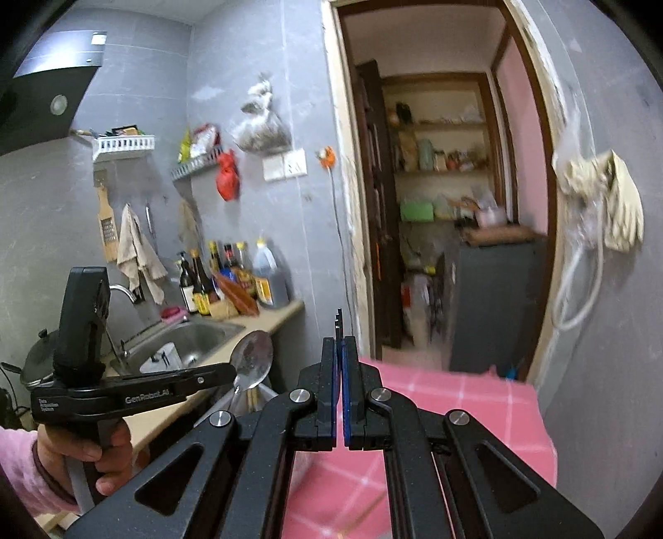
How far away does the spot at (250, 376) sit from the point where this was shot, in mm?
around 219 mm
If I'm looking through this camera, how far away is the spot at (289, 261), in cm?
around 94 cm
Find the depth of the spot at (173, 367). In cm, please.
around 73 cm
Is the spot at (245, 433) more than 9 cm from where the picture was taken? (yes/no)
no
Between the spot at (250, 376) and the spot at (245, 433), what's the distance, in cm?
around 17 cm
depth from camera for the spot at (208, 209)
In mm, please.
around 1016 mm
